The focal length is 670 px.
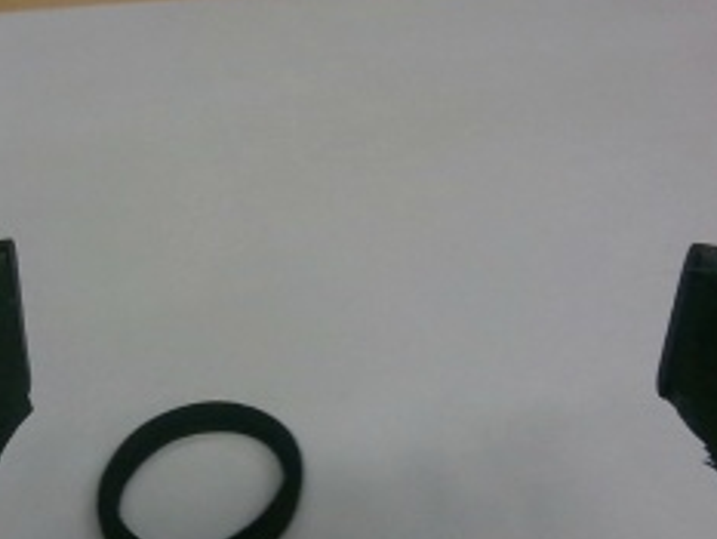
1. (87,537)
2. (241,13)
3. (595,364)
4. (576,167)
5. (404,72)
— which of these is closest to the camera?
(87,537)

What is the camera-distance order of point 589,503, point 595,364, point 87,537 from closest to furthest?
point 87,537 → point 589,503 → point 595,364

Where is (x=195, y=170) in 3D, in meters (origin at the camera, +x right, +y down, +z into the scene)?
(-0.065, -0.039, 0.260)

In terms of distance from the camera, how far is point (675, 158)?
0.980 ft

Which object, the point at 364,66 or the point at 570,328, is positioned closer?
the point at 570,328

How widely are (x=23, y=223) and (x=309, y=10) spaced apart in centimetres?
21.4

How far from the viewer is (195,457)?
17.5cm

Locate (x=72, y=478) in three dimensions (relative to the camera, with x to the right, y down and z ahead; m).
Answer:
(-0.073, 0.054, 0.165)

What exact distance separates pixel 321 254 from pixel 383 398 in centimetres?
6.1

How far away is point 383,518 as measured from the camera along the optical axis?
0.170 metres

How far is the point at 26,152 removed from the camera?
0.844 feet

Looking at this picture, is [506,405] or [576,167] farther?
[576,167]

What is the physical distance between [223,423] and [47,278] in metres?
0.082

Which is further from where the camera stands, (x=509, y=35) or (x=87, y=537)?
(x=509, y=35)

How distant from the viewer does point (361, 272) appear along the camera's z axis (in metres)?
0.230

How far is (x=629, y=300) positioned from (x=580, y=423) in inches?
2.26

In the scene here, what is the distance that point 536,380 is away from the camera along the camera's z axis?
0.676 feet

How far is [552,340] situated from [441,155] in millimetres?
98

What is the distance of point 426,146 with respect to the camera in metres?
0.287

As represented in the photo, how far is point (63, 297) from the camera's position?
0.207 m

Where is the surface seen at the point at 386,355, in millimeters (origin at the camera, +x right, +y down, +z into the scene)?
(8, 26, 206)

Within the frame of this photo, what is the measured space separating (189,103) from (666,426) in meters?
0.222

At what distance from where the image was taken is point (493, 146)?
0.292 meters
